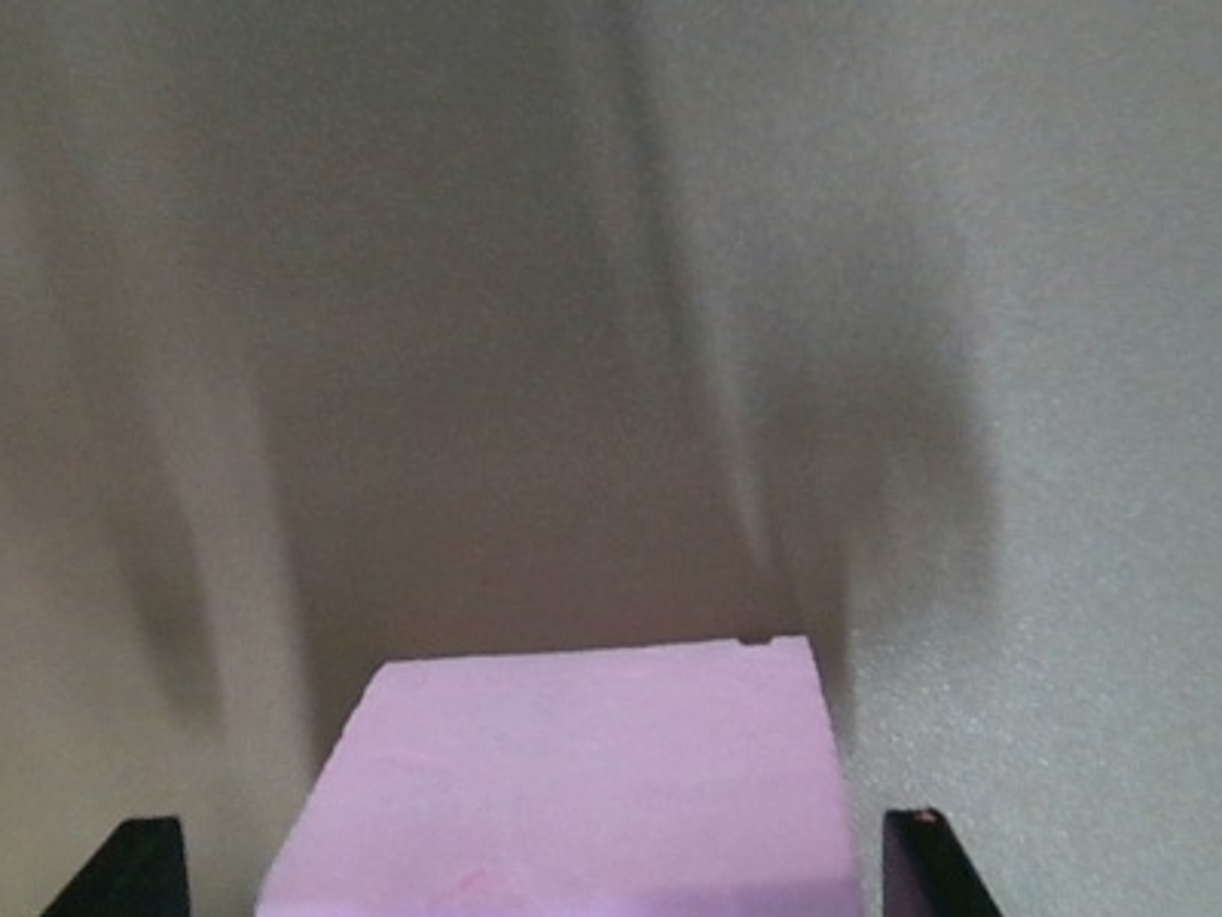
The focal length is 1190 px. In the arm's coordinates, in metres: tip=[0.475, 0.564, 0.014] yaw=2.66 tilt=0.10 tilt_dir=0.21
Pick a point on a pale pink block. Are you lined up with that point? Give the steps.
Pale pink block: pixel (563, 866)
Spot straight below the gripper: (537, 826)
Error right in the picture ~ 0.009 m
Error up in the picture ~ 0.018 m (as if seen from straight overhead; perspective puts the point's pixel below the landing spot)
Picture right, in the arm's axes = (cos(yaw), sin(yaw)) = (cos(2.66), sin(2.66)) = (-0.886, 0.463)
Picture up, in the arm's axes = (-sin(yaw), cos(yaw)) = (-0.463, -0.886)
Move = error right * picture right + error up * picture up = 0.009 * (-0.886, 0.463) + 0.018 * (-0.463, -0.886) = (-0.016, -0.012) m
Goal = tip + move = (0.475, 0.564) + (-0.016, -0.012) = (0.459, 0.552) m
Length of the move = sqrt((-0.016)**2 + (-0.012)**2) = 0.02000 m
Lined up (within 0.02 m)? 0.02000 >= 0.02, so no
